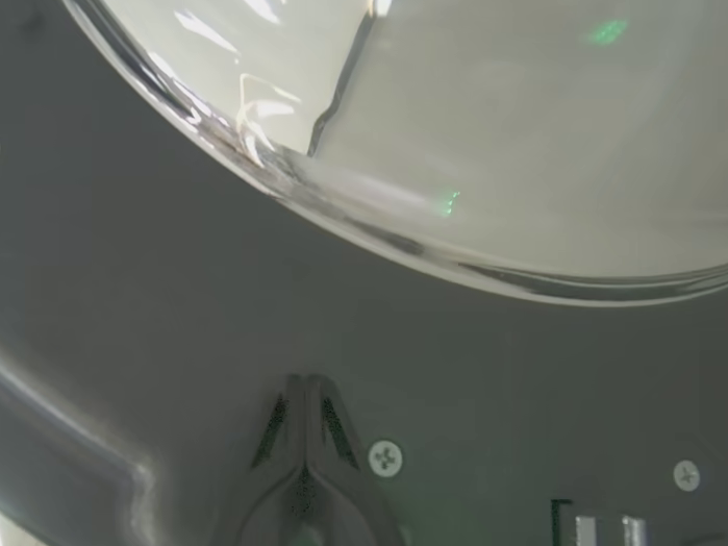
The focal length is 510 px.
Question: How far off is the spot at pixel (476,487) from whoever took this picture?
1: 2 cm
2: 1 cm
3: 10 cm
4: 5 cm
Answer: 3

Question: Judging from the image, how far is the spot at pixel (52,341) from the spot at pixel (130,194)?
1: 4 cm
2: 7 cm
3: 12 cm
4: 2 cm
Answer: 1

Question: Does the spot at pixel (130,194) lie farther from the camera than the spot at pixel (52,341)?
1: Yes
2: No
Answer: 1

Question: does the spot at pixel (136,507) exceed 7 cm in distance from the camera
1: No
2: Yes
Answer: 2

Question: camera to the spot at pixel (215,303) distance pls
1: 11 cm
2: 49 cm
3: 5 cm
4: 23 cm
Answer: 1

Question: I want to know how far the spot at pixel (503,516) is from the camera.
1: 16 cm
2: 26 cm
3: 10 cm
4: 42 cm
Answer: 3

